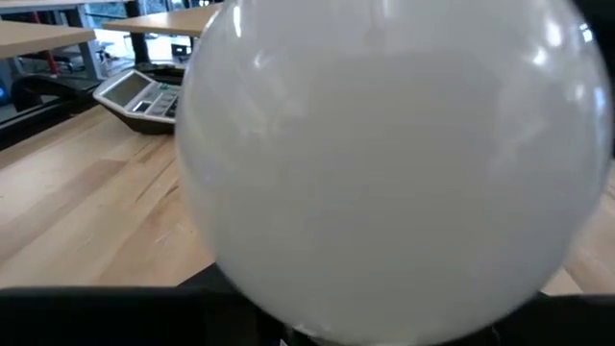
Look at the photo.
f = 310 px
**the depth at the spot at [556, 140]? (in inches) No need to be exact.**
2 inches

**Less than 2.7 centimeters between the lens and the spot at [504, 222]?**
No

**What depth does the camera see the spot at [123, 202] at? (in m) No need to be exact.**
0.21 meters

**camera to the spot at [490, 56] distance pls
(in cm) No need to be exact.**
5 centimeters

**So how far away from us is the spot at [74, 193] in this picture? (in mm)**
205 millimeters

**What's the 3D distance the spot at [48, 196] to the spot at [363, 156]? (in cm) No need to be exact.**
23 centimeters

